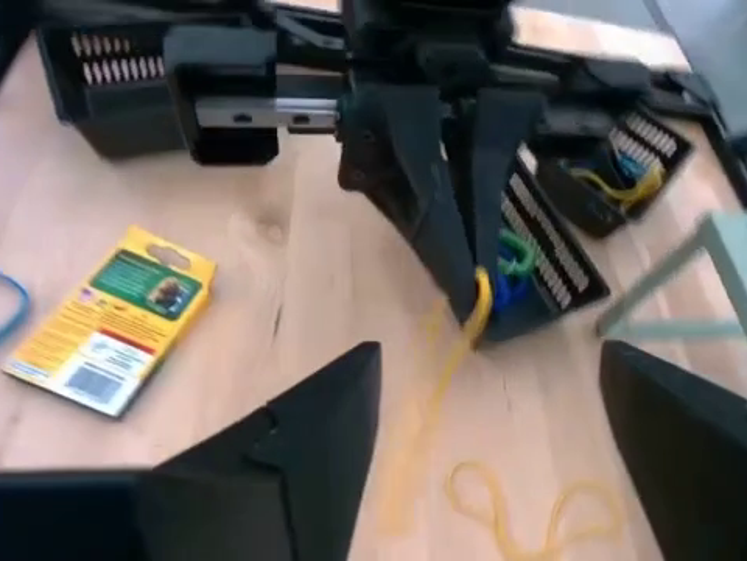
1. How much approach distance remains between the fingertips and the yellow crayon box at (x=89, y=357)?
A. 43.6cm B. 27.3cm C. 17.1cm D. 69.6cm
C. 17.1cm
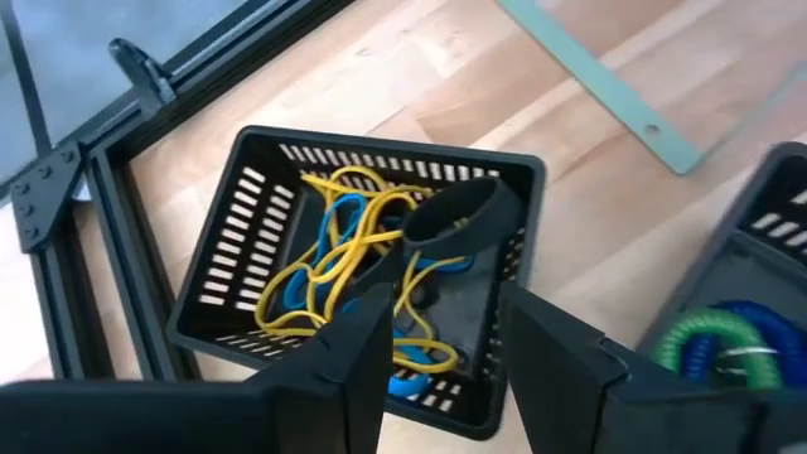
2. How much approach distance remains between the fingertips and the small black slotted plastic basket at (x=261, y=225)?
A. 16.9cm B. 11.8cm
B. 11.8cm
